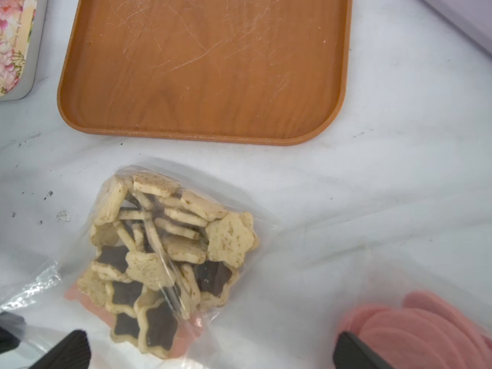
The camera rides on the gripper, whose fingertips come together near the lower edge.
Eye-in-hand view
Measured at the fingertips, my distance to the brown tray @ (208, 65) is 18.4 centimetres.
